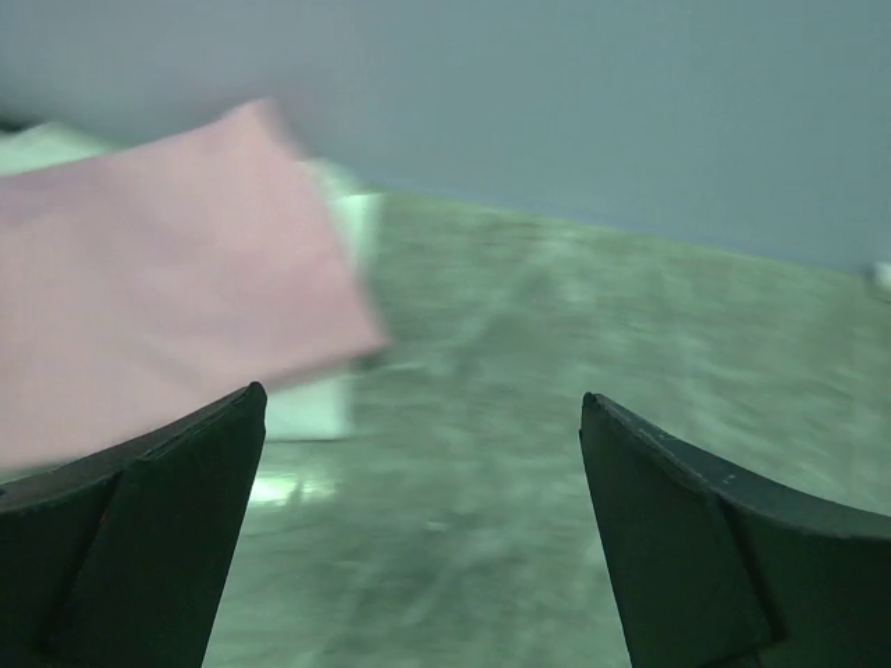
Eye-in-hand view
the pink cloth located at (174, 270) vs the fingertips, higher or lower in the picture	higher
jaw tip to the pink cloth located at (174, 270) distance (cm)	30.0
